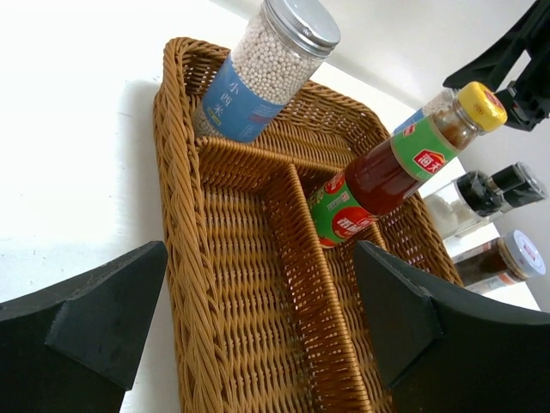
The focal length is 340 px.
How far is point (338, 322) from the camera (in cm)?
23.5
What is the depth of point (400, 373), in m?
0.096
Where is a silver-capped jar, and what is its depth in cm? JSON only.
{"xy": [290, 36], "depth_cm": 21.6}
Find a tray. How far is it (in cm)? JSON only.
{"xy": [270, 324], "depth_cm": 26.3}
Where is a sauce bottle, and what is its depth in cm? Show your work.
Location: (375, 184)
Edges: (387, 140), (420, 186)
Size in pixels = sqrt((420 - 387)^2 + (186 - 140)^2) = 57 px
Real size: about 4.1 cm
Depth = focal length * real size / size in pixels = 340 * 4.1 / 57 = 24.5 cm
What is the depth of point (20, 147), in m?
0.234
